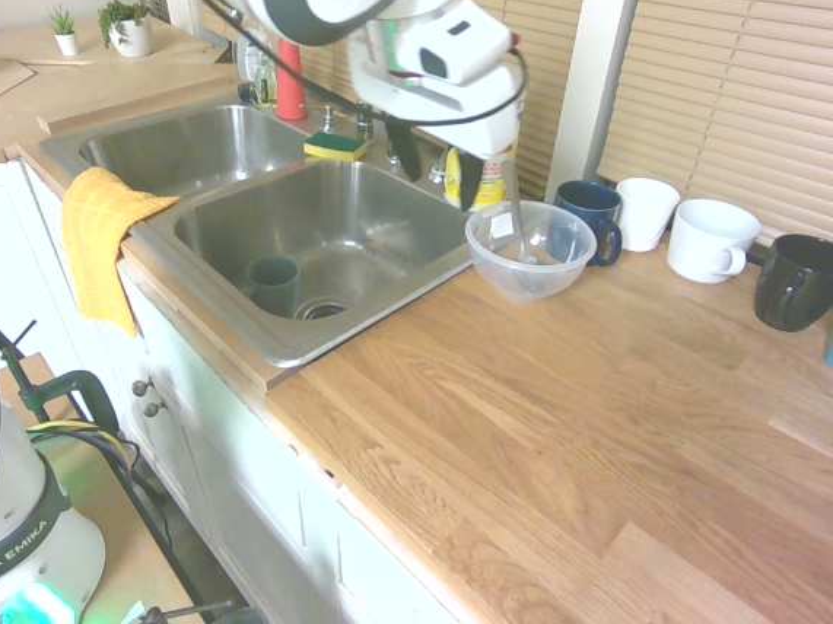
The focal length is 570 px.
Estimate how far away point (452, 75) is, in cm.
45.5
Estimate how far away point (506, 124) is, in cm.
48.9
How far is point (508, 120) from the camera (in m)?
0.49
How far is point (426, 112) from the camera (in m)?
0.54
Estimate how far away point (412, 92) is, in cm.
54.1
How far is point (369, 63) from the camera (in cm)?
57.4
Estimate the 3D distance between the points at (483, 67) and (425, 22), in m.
0.06
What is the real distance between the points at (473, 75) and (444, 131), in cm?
8.9
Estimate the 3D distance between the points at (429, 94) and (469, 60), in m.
0.08
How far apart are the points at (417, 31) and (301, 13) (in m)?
0.11
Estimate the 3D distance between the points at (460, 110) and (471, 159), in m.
0.06
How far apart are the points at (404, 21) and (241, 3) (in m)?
0.13
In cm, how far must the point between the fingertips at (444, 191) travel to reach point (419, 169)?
4.2
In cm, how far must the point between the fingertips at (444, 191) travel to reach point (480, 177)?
7.0
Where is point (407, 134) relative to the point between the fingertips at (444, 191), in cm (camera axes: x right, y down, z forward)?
-4.3, -5.9, -2.2
